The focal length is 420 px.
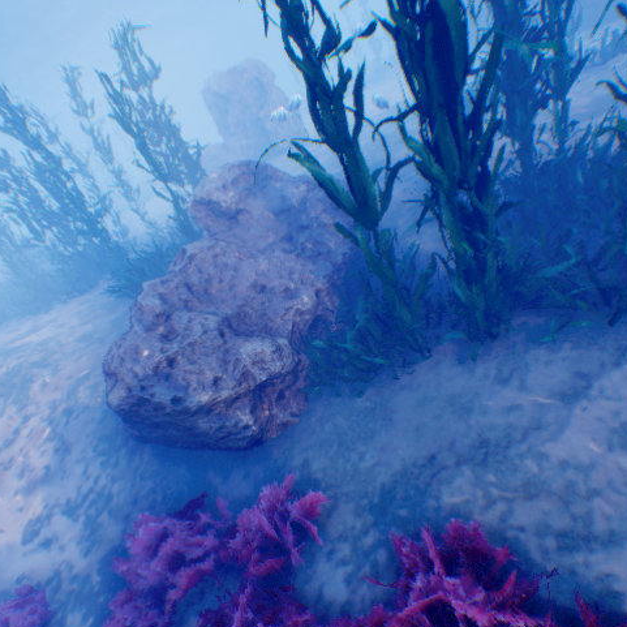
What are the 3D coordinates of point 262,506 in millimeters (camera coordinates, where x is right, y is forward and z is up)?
(-627, 4822, -2350)

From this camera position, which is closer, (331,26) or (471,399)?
(331,26)

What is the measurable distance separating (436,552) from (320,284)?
4.93 m

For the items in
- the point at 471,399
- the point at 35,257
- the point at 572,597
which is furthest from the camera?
the point at 35,257

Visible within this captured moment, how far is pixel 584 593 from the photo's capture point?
129 inches

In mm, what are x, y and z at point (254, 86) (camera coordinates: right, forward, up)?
(-2948, 21086, 10802)

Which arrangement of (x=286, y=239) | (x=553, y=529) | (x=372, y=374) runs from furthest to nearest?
(x=286, y=239)
(x=372, y=374)
(x=553, y=529)

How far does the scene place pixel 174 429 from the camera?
6.59 m

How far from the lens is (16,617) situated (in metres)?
5.44

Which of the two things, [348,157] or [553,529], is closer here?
[553,529]

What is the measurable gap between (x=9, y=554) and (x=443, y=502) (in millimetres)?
7279

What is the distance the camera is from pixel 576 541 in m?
3.63

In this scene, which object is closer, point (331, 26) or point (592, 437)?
point (592, 437)

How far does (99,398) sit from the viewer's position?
8205 mm

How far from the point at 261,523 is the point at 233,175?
740 cm

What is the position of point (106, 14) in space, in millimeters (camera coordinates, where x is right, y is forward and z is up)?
(-16436, 33883, 23235)

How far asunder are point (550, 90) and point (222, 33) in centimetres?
7440

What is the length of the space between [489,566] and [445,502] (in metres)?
0.99

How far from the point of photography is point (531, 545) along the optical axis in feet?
12.3

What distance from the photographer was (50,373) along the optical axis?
912 centimetres

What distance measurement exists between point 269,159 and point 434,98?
18967mm

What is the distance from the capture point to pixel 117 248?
12431mm

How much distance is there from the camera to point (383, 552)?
419cm
